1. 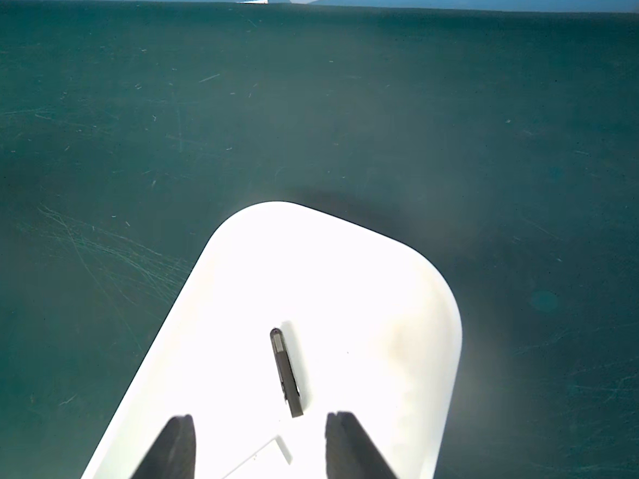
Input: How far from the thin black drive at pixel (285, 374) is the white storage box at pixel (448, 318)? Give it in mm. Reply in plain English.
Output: It comes to 115 millimetres.
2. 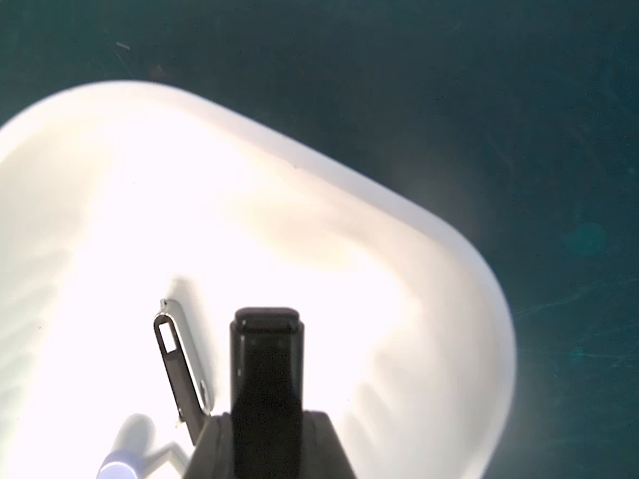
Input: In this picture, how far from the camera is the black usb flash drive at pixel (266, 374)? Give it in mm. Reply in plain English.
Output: It's about 83 millimetres away.
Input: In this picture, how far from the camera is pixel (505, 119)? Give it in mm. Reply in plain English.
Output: It's roughly 186 millimetres from the lens.
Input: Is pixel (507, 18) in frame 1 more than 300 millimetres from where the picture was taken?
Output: Yep.
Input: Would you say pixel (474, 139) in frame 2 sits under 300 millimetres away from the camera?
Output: Yep.
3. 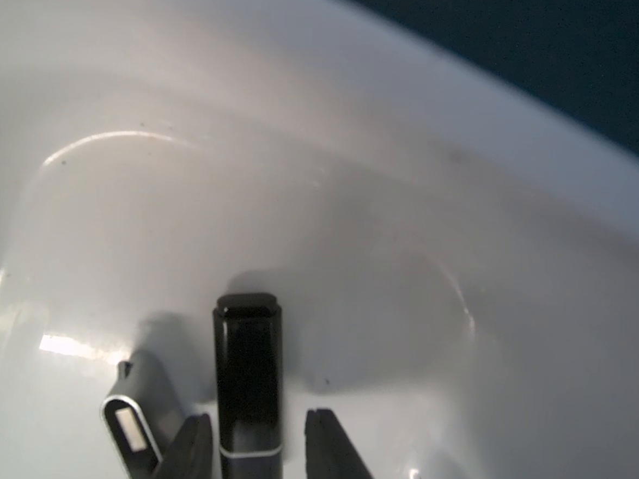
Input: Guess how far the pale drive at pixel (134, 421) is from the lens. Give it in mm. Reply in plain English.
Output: 78 millimetres from the camera.
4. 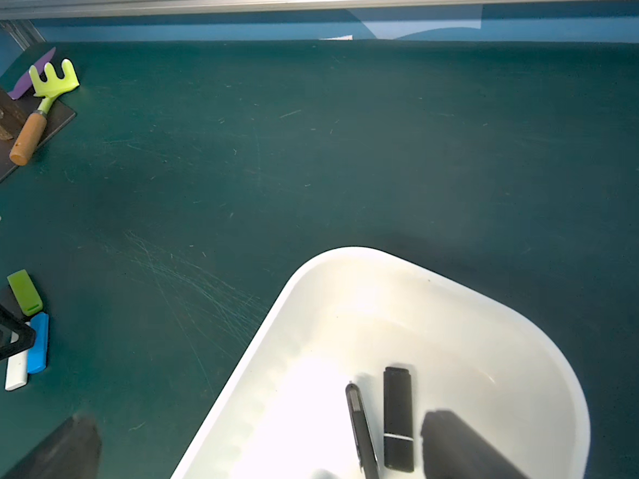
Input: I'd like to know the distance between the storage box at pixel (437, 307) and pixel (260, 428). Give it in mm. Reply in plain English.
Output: It's about 147 millimetres.
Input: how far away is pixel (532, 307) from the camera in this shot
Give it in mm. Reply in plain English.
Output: The depth is 302 millimetres.
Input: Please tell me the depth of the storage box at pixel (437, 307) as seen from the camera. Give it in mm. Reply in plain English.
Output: Roughly 259 millimetres from the viewpoint.
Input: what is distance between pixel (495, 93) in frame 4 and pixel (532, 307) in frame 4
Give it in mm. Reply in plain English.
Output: ~219 millimetres
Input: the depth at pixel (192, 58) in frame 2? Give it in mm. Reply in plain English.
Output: About 146 millimetres from the camera.
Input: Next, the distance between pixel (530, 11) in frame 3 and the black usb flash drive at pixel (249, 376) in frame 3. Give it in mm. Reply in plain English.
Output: I get 109 millimetres.
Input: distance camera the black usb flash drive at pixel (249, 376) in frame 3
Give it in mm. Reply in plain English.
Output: Estimated at 86 millimetres.
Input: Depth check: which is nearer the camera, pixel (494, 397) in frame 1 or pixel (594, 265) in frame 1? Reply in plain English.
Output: Closer: pixel (494, 397) in frame 1
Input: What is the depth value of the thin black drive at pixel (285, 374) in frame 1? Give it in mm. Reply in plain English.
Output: Approximately 266 millimetres.
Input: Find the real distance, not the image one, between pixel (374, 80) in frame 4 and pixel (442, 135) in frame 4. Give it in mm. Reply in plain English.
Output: They're about 110 millimetres apart.
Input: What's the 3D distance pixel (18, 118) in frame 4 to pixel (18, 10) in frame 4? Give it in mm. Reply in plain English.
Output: Roughly 271 millimetres.
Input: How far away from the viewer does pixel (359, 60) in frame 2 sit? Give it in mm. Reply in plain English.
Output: It's 166 millimetres away.
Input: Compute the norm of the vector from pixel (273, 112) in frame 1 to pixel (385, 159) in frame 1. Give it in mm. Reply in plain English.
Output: 127 millimetres
